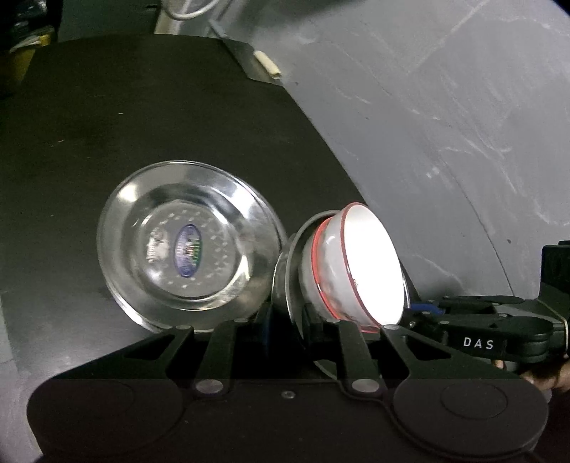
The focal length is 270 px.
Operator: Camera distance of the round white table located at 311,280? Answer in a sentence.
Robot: This photo doesn't show any round white table.
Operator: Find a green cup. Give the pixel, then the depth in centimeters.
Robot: I can't answer that: there isn't a green cup in the photo.
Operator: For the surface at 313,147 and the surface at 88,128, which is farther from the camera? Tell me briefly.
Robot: Probably the surface at 313,147.
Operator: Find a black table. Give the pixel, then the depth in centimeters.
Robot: 143,125, 26.0 centimetres
